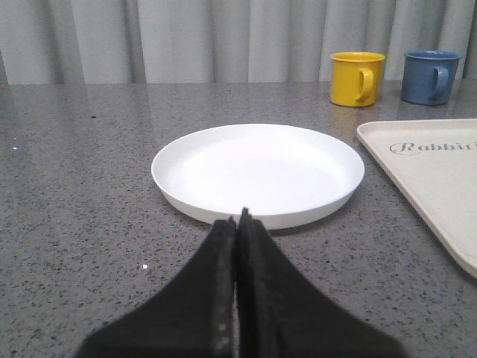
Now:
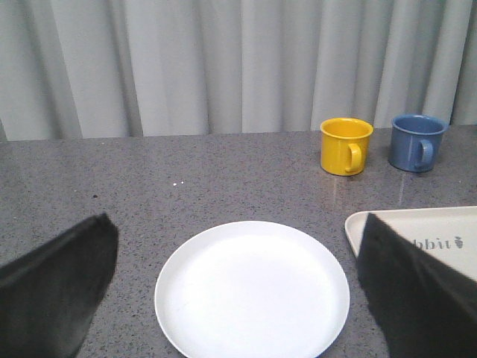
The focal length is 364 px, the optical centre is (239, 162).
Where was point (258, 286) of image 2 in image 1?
[264, 173]
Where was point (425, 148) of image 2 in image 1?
[441, 73]
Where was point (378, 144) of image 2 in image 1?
[390, 88]
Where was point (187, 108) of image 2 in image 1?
[192, 53]
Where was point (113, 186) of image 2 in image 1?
[113, 111]
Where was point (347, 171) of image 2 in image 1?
[358, 99]
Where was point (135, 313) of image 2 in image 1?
[130, 189]
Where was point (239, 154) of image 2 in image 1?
[245, 95]
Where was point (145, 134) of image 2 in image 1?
[148, 82]
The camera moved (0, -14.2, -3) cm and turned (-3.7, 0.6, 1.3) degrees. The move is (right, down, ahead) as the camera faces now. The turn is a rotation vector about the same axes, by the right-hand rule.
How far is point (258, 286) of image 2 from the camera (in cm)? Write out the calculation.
Match in image 1: (264, 173)
Lens distortion: small
With the camera's turn undone = (264, 173) rotated by (3.7, -0.6, -1.3) degrees = (260, 149)
Disparity in y = 149 - 286 = -137 px
Pixels from centre = 149 - 162 = -13 px
Depth = (focal length * move down - pixels from centre * move ahead) / disparity = (364 * (-14.2) - (-13) * (-3)) / (-137) = (-5168.8 - 39) / (-137) = -5207.8 / (-137) = 38.0 cm
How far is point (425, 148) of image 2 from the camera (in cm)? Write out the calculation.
Match in image 1: (441, 73)
Lens distortion: small
With the camera's turn undone = (441, 73) rotated by (3.7, -0.6, -1.3) degrees = (437, 44)
Disparity in y = 44 - 148 = -104 px
Pixels from centre = 44 - 162 = -118 px
Depth = (focal length * move down - pixels from centre * move ahead) / disparity = (364 * (-14.2) - (-118) * (-3)) / (-104) = (-5168.8 - 354) / (-104) = -5522.8 / (-104) = 53.1 cm
